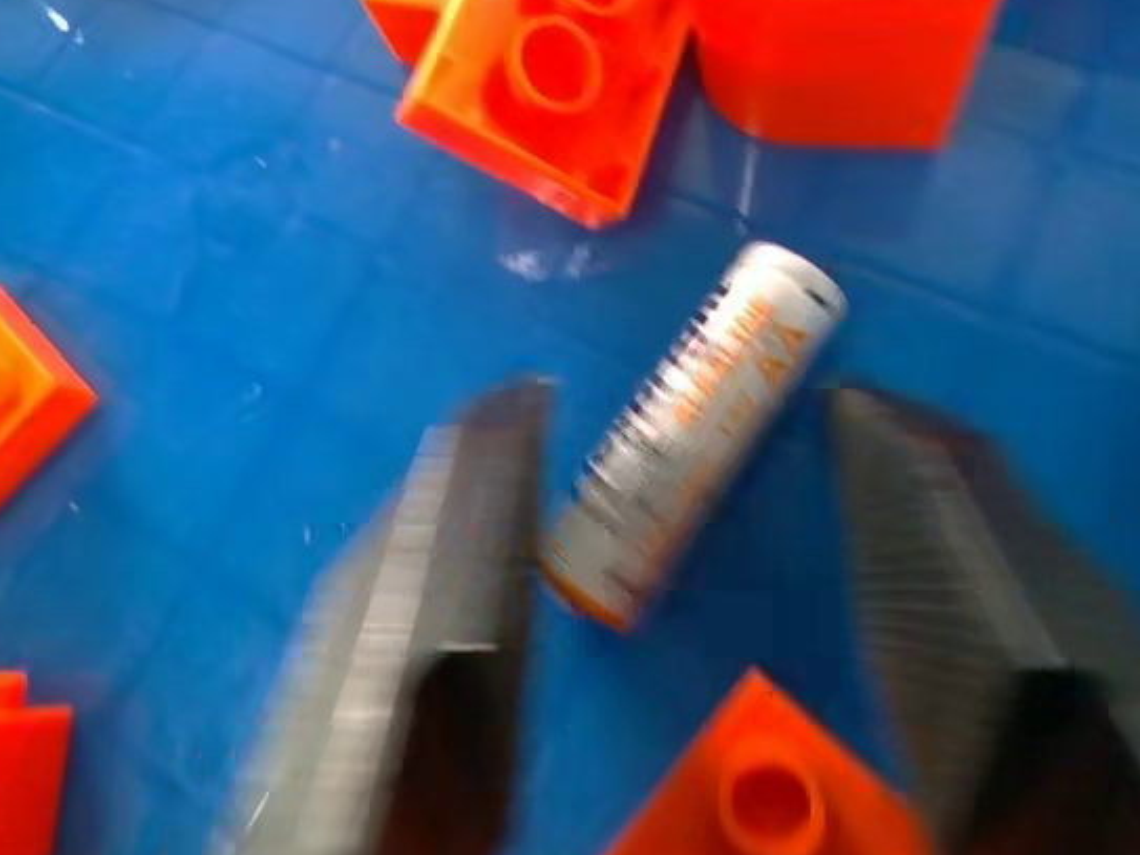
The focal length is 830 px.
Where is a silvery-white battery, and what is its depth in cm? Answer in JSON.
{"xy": [677, 448], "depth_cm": 10.2}
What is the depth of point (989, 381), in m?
0.109
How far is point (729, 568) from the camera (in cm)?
10.9
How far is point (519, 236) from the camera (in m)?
0.130
